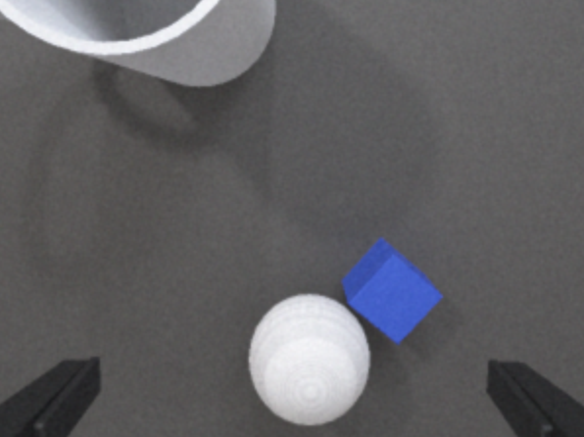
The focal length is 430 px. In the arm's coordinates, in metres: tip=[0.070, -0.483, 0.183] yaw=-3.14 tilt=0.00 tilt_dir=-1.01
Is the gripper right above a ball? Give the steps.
Ball: at (308, 359)
Going straight down, the gripper lands at: (296, 237)
Offset right in the picture ≈ 0.006 m
Offset up in the picture ≈ -0.037 m
Picture right, in the arm's axes = (cos(yaw), sin(yaw)) = (cos(-3.14), sin(-3.14)) = (-1.000, -0.002)
Picture up, in the arm's axes = (-sin(yaw), cos(yaw)) = (0.002, -1.000)
Move = offset right * picture right + offset up * picture up = 0.006 * (-1.000, -0.002) + (-0.037) * (0.002, -1.000) = (-0.006, 0.037) m
New position = tip + move = (0.070, -0.483) + (-0.006, 0.037) = (0.064, -0.446) m
Length of the move = sqrt((-0.006)^2 + 0.037^2) = 0.037 m
Lined up (within 0.02 m)? 0.037 >= 0.02, so no
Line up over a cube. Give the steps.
Cube: at (389, 291)
Going straight down, the gripper lands at: (296, 237)
Offset right in the picture ≈ 0.043 m
Offset up in the picture ≈ -0.016 m
Picture right, in the arm's axes = (cos(yaw), sin(yaw)) = (cos(-3.14), sin(-3.14)) = (-1.000, -0.002)
Picture up, in the arm's axes = (-sin(yaw), cos(yaw)) = (0.002, -1.000)
Move = offset right * picture right + offset up * picture up = 0.043 * (-1.000, -0.002) + (-0.016) * (0.002, -1.000) = (-0.043, 0.016) m
New position = tip + move = (0.070, -0.483) + (-0.043, 0.016) = (0.027, -0.467) m
Length of the move = sqrt((-0.043)^2 + 0.016^2) = 0.046 m
Lined up already (within 0.02 m)? 0.046 >= 0.02, so no
